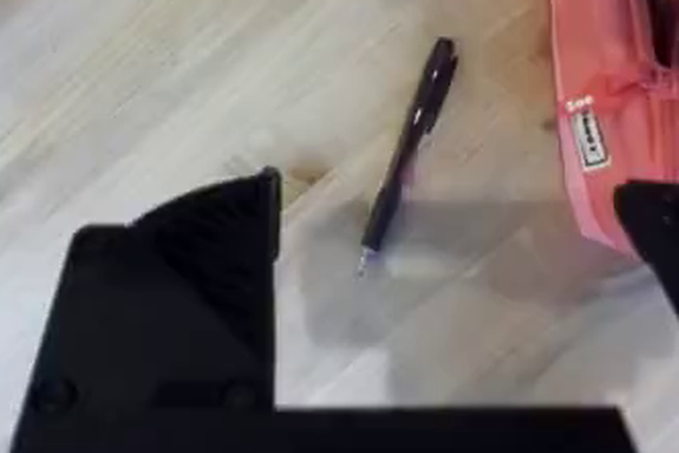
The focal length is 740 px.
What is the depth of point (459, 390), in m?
0.40
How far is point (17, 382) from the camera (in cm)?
45.0
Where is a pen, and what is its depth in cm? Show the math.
Pixel: (406, 154)
Edge pixels: (365, 270), (450, 40)
Size in pixels = sqrt((450 - 365)^2 + (270 - 40)^2) = 245 px
True size ≈ 14.0 cm
Depth = focal length * true size / size in pixels = 740 * 14.0 / 245 = 42.3 cm
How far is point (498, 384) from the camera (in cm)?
39.7
